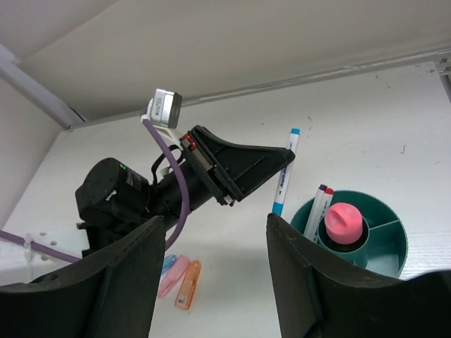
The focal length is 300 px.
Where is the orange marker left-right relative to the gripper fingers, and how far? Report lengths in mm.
left: 65
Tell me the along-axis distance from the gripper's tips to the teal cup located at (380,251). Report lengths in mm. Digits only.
114
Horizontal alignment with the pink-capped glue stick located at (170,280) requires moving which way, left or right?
left
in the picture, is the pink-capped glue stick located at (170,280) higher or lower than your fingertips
lower
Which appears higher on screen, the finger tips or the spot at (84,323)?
the finger tips
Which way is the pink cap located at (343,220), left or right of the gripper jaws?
right
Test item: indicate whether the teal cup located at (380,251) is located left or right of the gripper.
right
